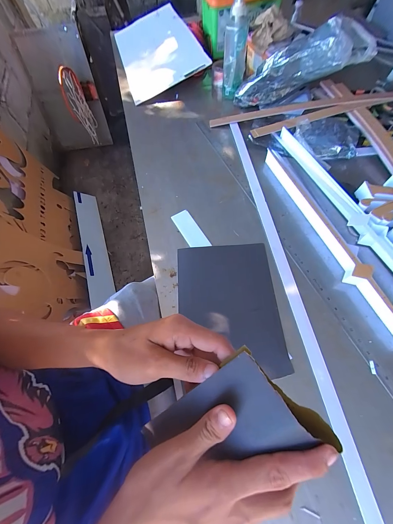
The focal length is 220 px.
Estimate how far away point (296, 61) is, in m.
0.66
